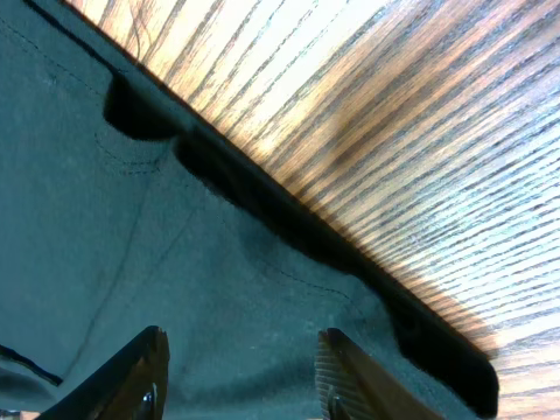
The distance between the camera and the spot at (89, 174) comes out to 6.0 in.
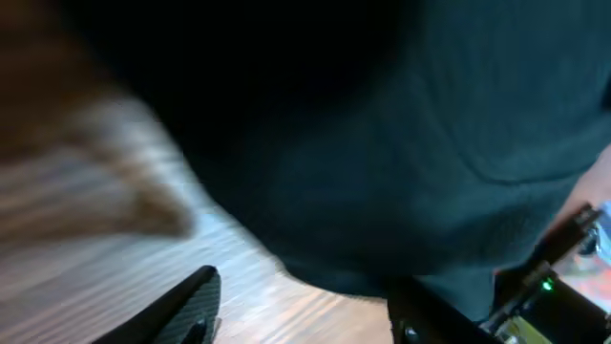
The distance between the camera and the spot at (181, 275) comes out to 4.3 in.
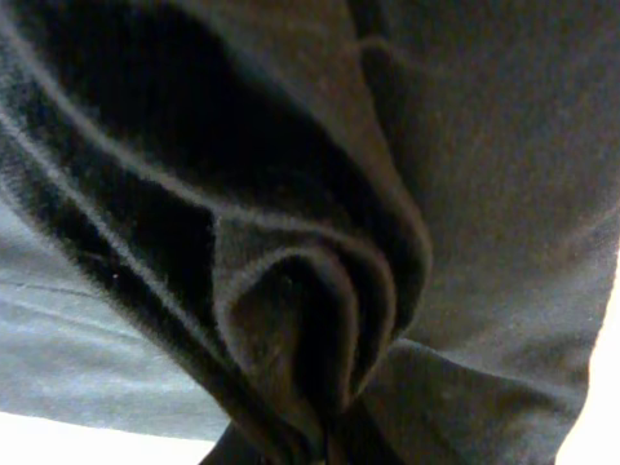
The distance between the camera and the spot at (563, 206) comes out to 4.5 in.
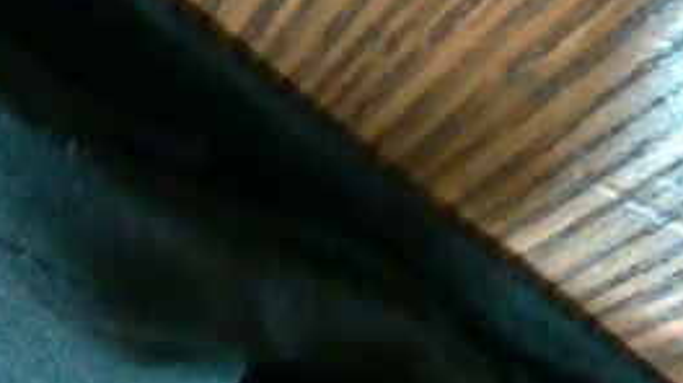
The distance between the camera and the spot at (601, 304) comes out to 3.0 in.
